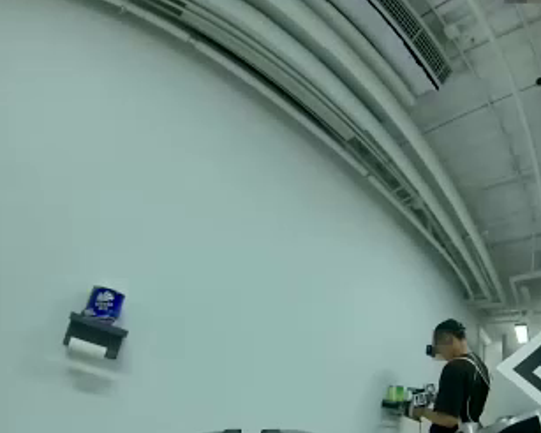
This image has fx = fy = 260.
Query: What's the distance to pixel [205, 428] from the camera position in inches? Return JSON.
Result: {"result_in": 27.8}
Query: What's the 3D distance pixel [120, 117] to pixel [41, 131] in inches? Return JSON.
Result: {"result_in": 12.0}
Query: Give me the range from the camera to pixel [466, 155]. In inches, please. Return JSON.
Result: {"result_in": 76.0}
Query: Would you say pixel [148, 368] is behind pixel [400, 335], depth-wise, from the camera's view? Return JSON.
Result: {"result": false}
Query: Compute the norm of the vector from pixel [376, 337] to pixel [400, 335]. In inches, please. Return JSON.
Result: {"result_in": 14.3}
Query: Find the depth of pixel [120, 117]. In inches, please. Return JSON.
Result: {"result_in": 39.0}
Query: Pixel [41, 131] — depth in inches? Return JSON.
Result: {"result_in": 30.7}
